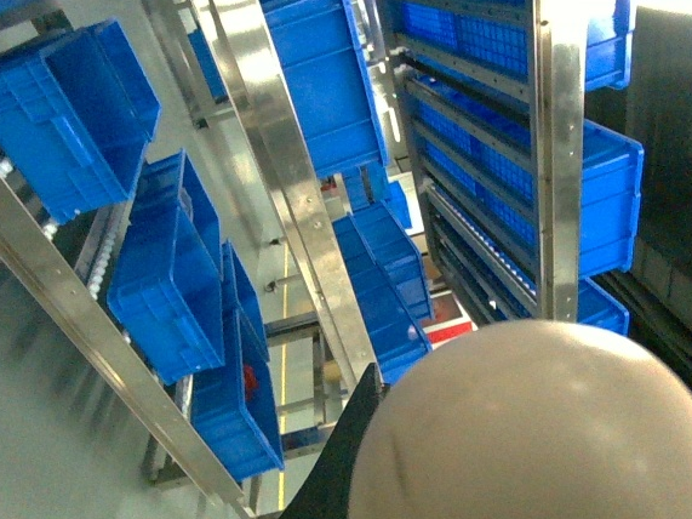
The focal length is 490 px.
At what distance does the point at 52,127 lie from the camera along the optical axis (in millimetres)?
936

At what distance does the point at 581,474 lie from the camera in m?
0.06

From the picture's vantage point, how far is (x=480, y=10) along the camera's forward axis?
1.08 meters

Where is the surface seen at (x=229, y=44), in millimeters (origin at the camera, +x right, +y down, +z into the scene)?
(-184, -341, 774)

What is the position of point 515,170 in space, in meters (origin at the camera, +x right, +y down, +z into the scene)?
(0.440, -0.232, 1.238)

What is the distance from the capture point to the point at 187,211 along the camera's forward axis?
1.64 m

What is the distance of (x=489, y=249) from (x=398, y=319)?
41.5 centimetres

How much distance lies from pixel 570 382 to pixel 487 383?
1.2cm

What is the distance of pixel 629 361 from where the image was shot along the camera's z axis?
71mm

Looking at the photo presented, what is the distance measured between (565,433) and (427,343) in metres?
1.22

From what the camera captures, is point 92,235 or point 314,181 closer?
point 314,181

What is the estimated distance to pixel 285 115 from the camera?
850mm

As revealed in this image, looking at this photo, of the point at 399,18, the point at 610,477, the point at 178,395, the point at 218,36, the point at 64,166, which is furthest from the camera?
the point at 399,18

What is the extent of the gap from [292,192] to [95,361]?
0.64 meters

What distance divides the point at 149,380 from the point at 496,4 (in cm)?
117.3

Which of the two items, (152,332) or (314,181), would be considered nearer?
(314,181)

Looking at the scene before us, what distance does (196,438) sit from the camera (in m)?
1.35

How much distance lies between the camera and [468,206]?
154.1cm

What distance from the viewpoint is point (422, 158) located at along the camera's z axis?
6.267 ft

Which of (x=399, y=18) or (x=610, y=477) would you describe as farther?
(x=399, y=18)

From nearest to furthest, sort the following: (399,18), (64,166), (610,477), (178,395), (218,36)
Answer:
(610,477) → (218,36) → (64,166) → (178,395) → (399,18)

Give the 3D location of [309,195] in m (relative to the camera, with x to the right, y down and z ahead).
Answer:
(-0.070, -0.123, 0.945)
